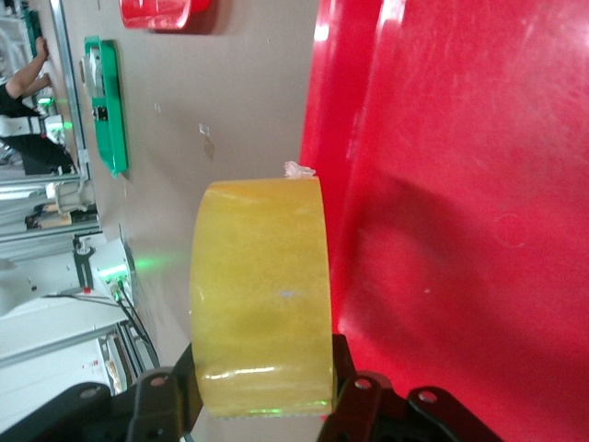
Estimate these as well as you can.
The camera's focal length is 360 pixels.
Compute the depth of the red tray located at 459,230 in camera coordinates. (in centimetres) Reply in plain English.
Seen from the camera, the red tray located at 459,230 lies at a depth of 18.9 centimeters.
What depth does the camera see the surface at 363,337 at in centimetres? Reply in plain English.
The distance from the camera to the surface at 363,337 is 26.8 centimeters.
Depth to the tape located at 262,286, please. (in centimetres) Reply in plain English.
The tape located at 262,286 is at a depth of 12.3 centimeters.
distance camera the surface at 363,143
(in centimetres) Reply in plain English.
In this image, the depth of the surface at 363,143 is roughly 23.4 centimeters.
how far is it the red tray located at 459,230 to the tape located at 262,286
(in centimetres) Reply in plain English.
The real-world distance between the red tray located at 459,230 and the tape located at 262,286 is approximately 12.0 centimeters.
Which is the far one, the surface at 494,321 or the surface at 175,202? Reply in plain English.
Between the surface at 494,321 and the surface at 175,202, the greater distance from the camera belongs to the surface at 175,202.
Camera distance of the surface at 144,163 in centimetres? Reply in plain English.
Seen from the camera, the surface at 144,163 lies at a depth of 75.9 centimeters.
